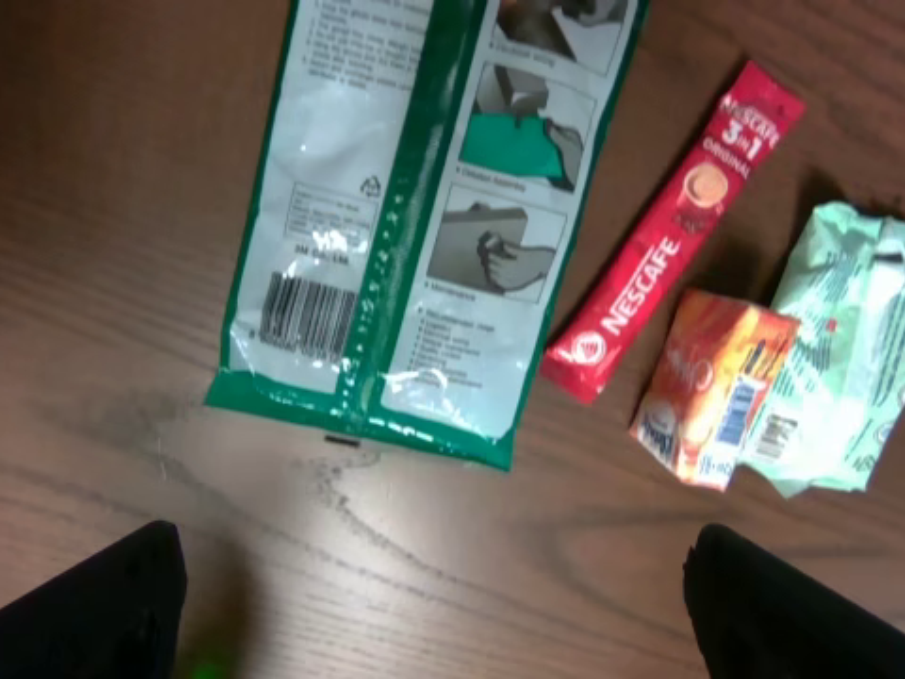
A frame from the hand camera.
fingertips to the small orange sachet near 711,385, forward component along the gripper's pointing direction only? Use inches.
5.2 inches.
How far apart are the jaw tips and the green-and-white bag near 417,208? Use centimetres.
17.4 centimetres.
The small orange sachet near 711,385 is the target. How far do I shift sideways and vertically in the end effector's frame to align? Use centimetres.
10.8 centimetres right, 4.7 centimetres down.
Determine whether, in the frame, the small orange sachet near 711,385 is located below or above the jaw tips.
Above.
